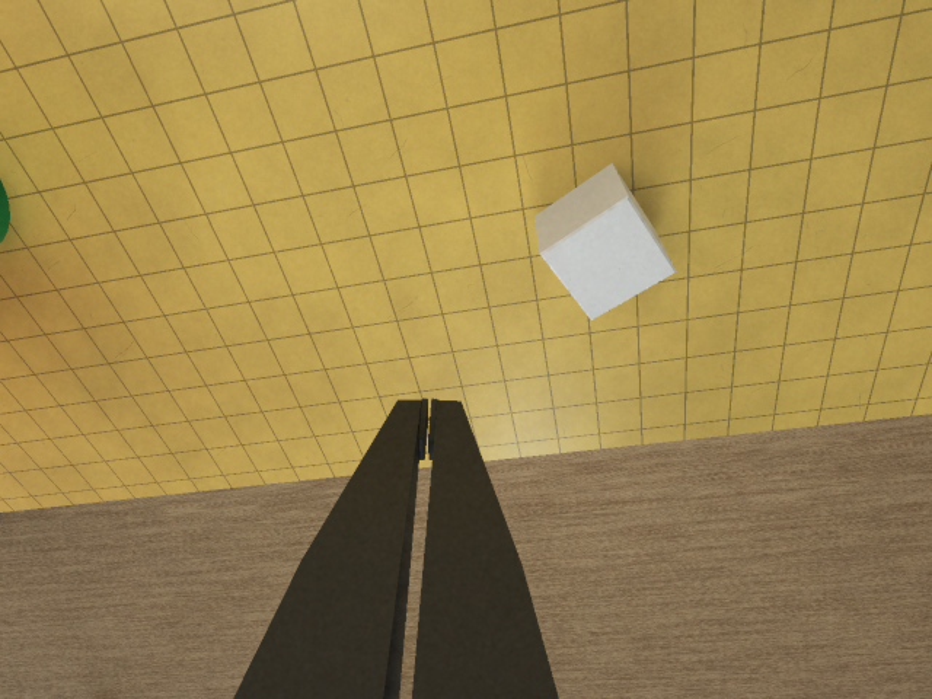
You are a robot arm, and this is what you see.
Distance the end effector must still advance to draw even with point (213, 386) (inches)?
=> 5.7
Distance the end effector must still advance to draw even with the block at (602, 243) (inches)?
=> 3.7
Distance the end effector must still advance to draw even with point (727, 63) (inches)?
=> 5.4
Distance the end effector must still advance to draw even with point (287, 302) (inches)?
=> 5.6
